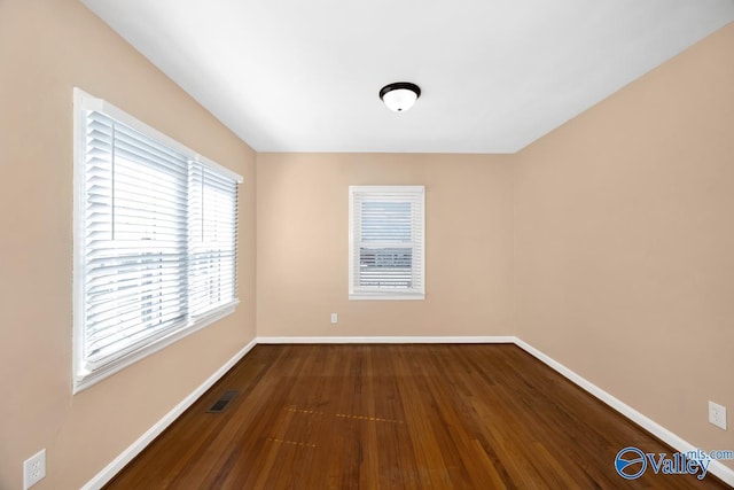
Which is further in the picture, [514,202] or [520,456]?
[514,202]

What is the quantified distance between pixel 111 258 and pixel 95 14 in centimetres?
134

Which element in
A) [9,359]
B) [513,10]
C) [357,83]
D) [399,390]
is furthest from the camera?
[399,390]

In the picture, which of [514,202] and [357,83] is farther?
[514,202]

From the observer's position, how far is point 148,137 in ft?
5.97

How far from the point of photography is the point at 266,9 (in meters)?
1.47

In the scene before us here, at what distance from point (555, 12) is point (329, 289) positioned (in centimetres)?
329

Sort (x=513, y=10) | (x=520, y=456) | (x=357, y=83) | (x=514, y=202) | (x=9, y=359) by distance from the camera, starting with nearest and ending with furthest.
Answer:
(x=9, y=359) < (x=513, y=10) < (x=520, y=456) < (x=357, y=83) < (x=514, y=202)

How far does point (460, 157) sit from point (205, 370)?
3.82 m

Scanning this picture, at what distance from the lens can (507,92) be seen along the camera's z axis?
7.54ft

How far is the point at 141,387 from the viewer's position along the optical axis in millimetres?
1811

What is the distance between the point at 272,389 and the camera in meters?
2.57

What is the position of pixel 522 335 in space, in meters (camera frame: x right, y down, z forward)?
(2.01, 1.17, 3.60)

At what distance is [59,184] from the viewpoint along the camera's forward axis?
133 centimetres

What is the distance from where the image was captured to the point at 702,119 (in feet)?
5.53

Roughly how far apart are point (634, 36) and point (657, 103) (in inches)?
22.6

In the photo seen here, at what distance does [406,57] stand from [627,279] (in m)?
2.35

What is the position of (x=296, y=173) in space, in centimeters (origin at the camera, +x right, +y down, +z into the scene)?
(-95, -96, 374)

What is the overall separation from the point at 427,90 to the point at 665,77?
1589mm

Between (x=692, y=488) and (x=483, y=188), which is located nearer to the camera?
(x=692, y=488)

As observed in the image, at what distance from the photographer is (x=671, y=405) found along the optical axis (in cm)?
184

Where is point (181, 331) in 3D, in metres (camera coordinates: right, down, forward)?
(-1.44, 0.67, 2.17)

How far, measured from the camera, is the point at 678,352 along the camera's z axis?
181 cm
